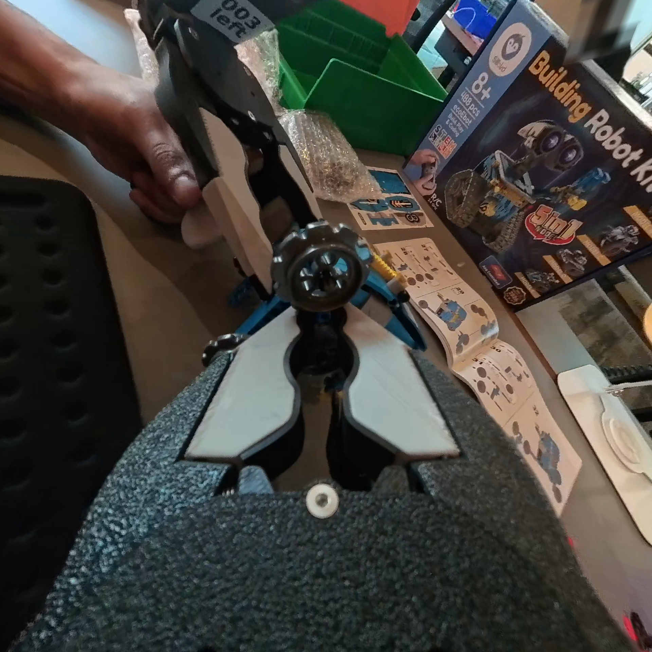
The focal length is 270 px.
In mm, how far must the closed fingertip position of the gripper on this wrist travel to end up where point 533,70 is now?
417

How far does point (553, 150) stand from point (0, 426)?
21.66 inches

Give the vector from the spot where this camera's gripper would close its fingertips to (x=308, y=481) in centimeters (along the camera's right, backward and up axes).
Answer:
(-1.2, -4.8, -12.8)

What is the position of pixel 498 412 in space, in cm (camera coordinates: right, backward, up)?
(19.4, -30.7, -9.7)

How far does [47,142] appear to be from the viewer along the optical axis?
0.23 metres

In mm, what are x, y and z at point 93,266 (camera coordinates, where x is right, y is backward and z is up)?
(-157, -184, 40)

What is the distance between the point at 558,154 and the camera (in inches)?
13.20

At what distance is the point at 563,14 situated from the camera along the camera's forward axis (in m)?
1.35

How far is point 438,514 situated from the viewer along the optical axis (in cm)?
4.9

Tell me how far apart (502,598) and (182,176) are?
207 mm

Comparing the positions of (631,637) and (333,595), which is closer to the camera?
(333,595)

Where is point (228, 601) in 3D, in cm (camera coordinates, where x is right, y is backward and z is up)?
(-1.4, -4.0, -4.0)

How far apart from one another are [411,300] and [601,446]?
0.35m

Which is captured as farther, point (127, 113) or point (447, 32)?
point (447, 32)

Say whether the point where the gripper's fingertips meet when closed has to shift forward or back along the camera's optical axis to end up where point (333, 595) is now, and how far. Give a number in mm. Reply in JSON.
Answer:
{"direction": "back", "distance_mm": 112}

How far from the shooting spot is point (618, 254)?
328 mm

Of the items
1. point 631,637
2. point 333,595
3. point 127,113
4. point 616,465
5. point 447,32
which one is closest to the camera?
point 333,595

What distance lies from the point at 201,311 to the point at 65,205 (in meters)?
0.11

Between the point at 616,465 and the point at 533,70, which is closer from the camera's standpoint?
the point at 533,70

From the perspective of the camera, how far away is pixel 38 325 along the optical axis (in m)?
0.15

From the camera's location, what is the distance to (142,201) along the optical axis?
20.9cm

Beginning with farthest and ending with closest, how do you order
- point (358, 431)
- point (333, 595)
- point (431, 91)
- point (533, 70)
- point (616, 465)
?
point (431, 91) → point (616, 465) → point (533, 70) → point (358, 431) → point (333, 595)

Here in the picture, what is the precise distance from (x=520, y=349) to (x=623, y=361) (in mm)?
2918

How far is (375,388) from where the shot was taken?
0.08 m

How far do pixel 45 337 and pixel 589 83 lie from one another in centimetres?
53.6

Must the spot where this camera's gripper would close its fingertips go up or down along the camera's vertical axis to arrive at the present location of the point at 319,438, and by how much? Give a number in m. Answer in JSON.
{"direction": "down", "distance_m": 0.105}

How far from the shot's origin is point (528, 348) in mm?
419
